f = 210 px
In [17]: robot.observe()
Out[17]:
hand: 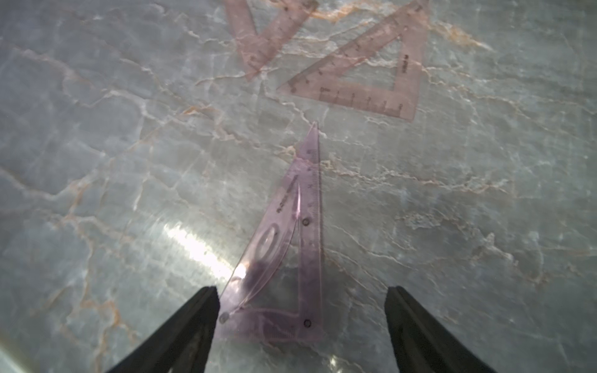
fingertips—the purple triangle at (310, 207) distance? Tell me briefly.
Approximately 4.8 cm.
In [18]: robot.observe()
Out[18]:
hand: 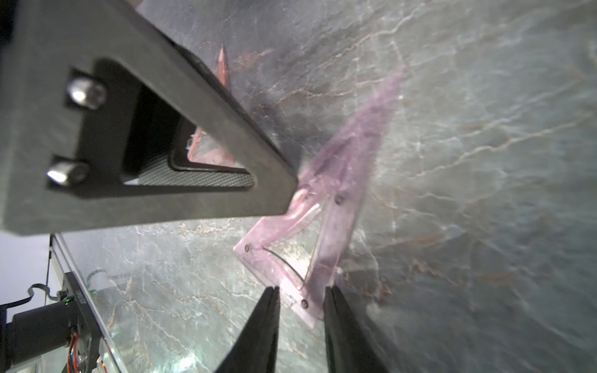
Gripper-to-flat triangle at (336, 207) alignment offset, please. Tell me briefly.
Jog 1.7 cm right and 3.4 cm up.
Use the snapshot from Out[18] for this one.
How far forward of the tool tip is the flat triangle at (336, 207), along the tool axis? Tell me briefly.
2.1 cm forward.
